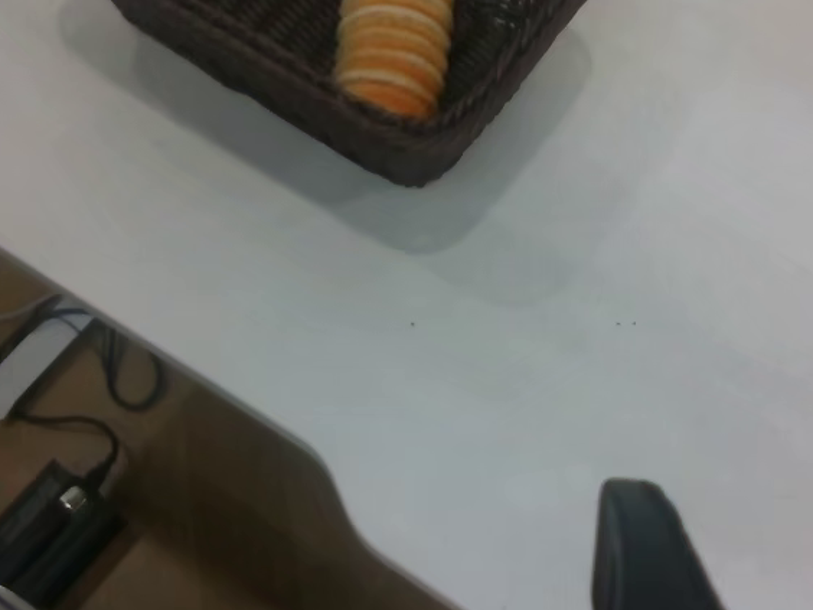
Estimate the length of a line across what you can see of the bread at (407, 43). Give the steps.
Physical size ≈ 6.3 cm
Opposite edges: (338, 37), (450, 48)
Size in pixels = sqrt((450 - 338)^2 + (48 - 37)^2) = 113 px
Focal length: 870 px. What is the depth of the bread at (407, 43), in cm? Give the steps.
Depth = focal length * physical size / size in pixels = 870 * 6.3 / 113 = 48.5 cm
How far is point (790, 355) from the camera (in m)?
0.46
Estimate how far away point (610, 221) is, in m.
0.49
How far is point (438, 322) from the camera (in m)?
0.46
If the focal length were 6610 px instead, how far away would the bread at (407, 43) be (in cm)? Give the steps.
Depth = focal length * physical size / size in pixels = 6610 * 6.3 / 113 = 368.5 cm
